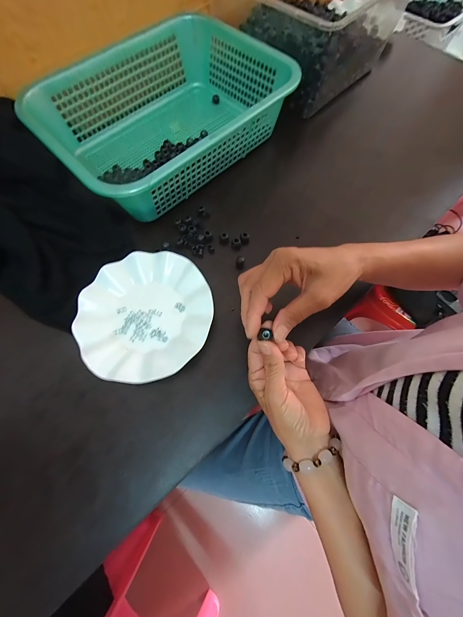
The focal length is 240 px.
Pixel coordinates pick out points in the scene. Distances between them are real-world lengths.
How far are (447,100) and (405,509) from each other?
2.556 feet

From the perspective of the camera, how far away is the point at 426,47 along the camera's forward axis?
1.936 ft

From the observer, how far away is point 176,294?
36.1 centimetres

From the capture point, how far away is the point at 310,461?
0.24m

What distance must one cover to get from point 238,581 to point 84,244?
1.14 meters

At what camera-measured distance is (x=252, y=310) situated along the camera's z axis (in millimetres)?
236

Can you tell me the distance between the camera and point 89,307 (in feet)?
1.12

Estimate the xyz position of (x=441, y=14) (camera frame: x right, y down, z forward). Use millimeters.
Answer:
(555, -779, 638)

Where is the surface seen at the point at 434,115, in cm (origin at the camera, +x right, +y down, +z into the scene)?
(43.9, -41.8, 52.2)

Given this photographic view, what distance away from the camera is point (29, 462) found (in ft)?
0.99

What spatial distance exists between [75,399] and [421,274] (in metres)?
0.47

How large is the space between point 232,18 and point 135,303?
0.61m

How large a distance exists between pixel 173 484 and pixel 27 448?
19.5cm

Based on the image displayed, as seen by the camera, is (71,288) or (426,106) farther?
(426,106)

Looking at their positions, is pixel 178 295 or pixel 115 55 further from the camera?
pixel 115 55

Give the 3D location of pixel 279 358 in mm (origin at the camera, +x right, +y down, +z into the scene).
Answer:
(48, 50, 240)

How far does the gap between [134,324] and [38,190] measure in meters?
0.22

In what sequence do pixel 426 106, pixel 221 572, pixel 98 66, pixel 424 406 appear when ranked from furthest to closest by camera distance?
1. pixel 221 572
2. pixel 426 106
3. pixel 98 66
4. pixel 424 406

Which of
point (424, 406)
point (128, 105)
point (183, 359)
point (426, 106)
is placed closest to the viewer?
point (424, 406)

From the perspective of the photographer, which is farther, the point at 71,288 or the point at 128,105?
the point at 128,105

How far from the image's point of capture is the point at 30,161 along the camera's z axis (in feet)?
1.05

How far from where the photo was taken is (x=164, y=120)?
0.48 m

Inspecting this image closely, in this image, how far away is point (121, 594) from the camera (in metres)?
0.54
